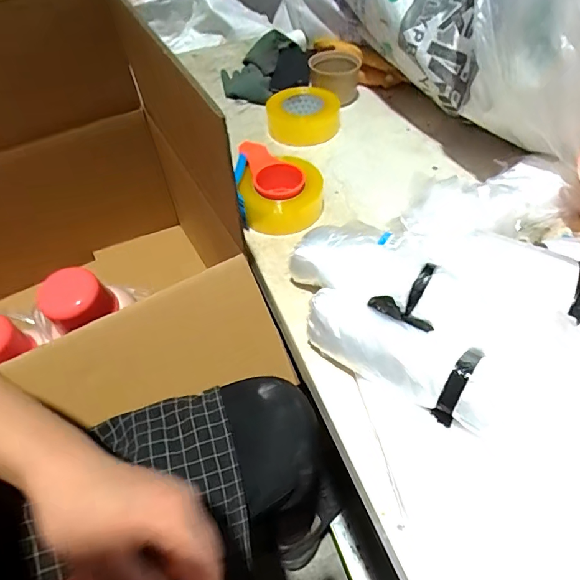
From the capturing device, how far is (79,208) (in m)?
0.883

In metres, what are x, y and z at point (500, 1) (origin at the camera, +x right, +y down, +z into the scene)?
(0.285, -0.391, 0.589)

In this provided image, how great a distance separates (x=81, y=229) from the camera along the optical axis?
0.931m

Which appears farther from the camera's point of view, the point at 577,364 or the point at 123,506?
the point at 577,364

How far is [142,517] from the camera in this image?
0.861 ft

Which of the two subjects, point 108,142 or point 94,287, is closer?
point 94,287

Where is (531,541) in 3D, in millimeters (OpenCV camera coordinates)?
(210, 219, 379)

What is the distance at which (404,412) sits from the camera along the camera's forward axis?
458 mm

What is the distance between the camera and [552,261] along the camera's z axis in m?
0.507

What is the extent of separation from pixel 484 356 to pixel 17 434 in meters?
0.425

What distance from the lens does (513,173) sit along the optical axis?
0.640m

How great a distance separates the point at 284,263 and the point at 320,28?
2.227ft

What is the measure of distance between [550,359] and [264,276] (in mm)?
357

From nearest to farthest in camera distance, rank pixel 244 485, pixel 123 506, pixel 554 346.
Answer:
pixel 123 506 < pixel 244 485 < pixel 554 346

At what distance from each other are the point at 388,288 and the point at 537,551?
28.0 centimetres

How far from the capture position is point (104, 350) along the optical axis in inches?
21.41

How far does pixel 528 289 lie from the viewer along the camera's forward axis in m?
0.484

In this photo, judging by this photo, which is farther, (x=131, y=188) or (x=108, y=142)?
(x=131, y=188)

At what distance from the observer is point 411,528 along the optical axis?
402 mm

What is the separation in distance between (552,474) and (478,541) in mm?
95

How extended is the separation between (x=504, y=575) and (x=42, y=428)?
0.389 metres

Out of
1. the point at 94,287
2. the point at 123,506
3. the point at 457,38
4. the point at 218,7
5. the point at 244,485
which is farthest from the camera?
the point at 218,7

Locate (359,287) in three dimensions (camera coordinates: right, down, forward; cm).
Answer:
(8.3, -0.3, 52.2)
